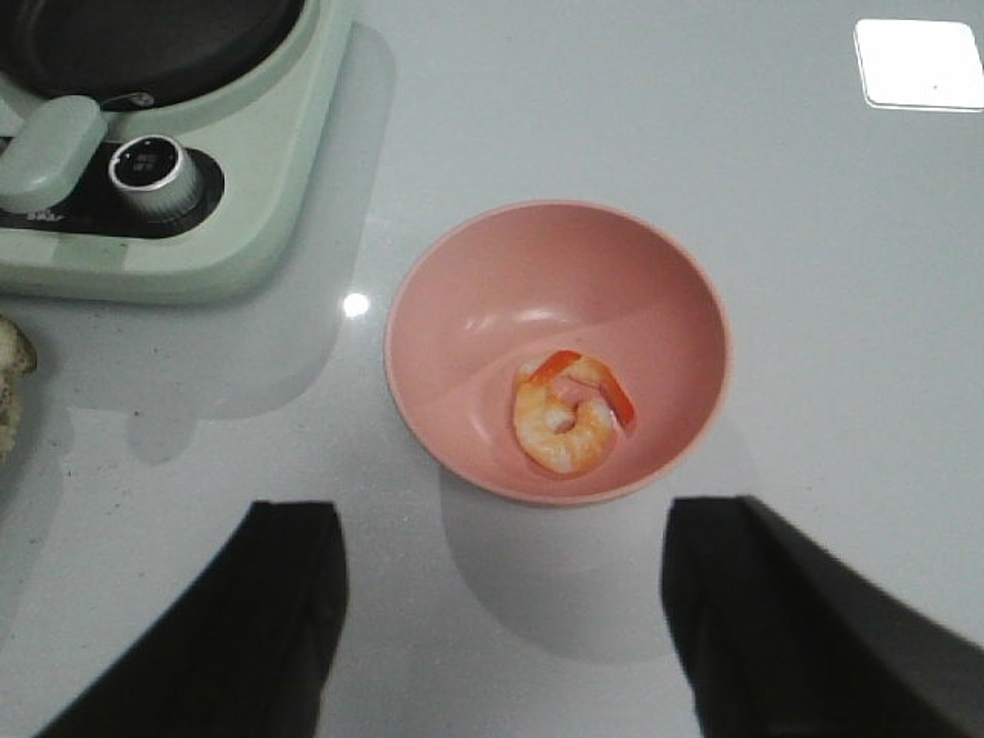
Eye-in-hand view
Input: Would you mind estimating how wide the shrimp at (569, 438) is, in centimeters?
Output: About 5.1 centimeters, judging by the image.
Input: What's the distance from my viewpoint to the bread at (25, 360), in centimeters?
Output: Estimated at 33.4 centimeters.
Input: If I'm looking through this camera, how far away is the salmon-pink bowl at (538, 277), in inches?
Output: 13.4 inches or so.
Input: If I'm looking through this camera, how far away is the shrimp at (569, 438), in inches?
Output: Maybe 12.5 inches.
